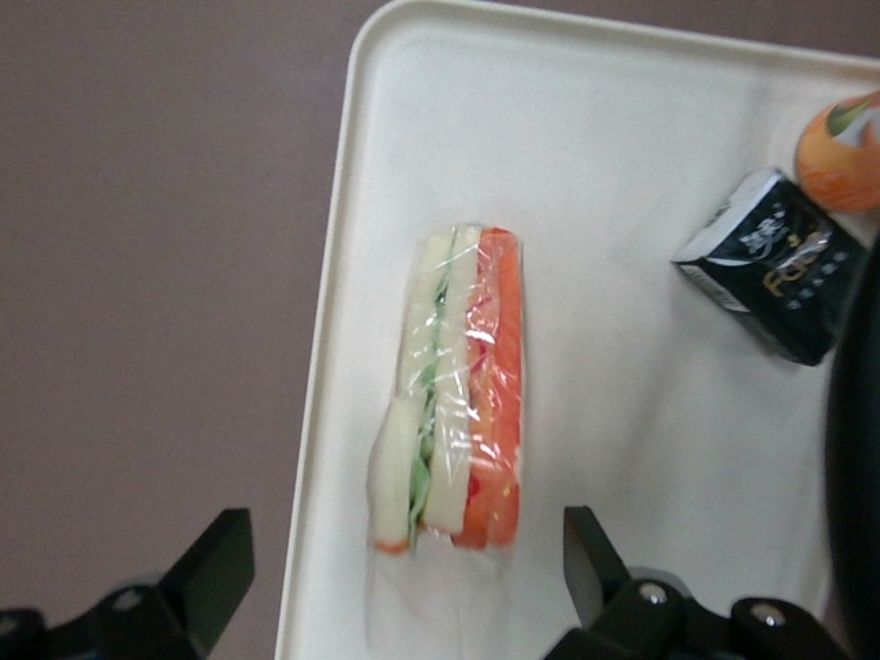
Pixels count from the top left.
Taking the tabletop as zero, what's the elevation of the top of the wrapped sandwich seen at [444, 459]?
~6.8 cm
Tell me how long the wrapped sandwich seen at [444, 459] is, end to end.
~13.0 cm
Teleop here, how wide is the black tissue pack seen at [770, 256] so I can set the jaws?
~6.8 cm
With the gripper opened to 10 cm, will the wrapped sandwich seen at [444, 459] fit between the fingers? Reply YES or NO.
YES
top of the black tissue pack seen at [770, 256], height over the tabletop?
~2.8 cm
